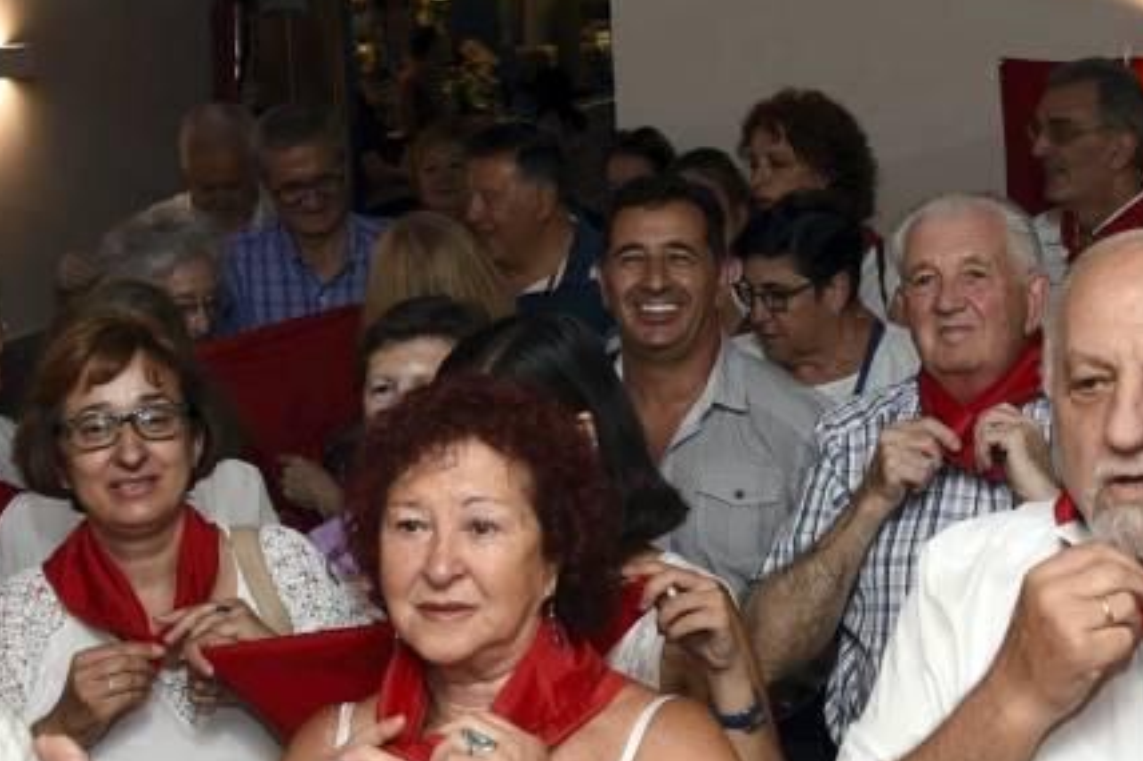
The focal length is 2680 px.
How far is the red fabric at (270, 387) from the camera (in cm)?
504.7
